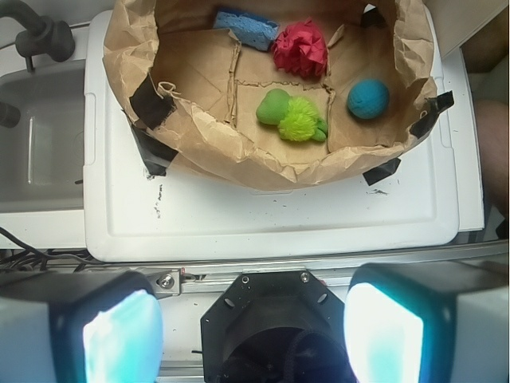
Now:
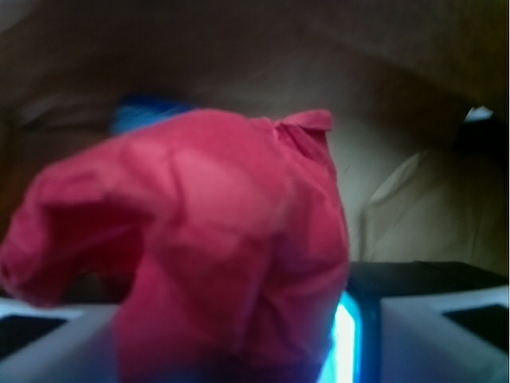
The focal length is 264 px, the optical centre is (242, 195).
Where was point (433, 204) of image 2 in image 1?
[354, 49]
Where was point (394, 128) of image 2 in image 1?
[335, 20]
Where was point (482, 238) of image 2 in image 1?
[376, 60]
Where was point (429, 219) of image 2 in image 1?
[353, 55]
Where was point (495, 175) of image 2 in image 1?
[378, 33]
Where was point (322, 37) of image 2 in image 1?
out of view
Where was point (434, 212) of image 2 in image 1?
[355, 53]
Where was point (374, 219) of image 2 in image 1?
[330, 57]
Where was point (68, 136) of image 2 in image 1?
[177, 36]
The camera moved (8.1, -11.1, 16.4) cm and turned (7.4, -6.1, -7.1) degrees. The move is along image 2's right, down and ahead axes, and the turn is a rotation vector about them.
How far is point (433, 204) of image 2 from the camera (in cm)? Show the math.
Match in image 1: (354, 49)
Lens distortion: too large to triangulate
Depth by eye ≈ 11.8 cm
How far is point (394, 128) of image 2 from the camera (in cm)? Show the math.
Match in image 1: (335, 20)
Lens distortion: too large to triangulate
Depth by eye ≈ 12.7 cm
